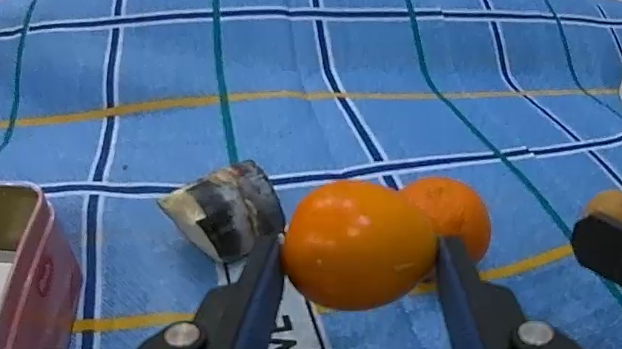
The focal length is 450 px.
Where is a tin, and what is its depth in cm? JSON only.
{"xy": [24, 258], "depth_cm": 12.0}
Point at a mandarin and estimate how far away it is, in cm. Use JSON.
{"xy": [451, 213], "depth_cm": 18.2}
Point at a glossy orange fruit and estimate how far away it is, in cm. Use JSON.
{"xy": [358, 247], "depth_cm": 10.6}
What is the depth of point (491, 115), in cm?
31.8
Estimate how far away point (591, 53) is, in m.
0.401
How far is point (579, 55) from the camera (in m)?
0.397
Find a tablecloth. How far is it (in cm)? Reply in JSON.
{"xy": [521, 102], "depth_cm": 34.2}
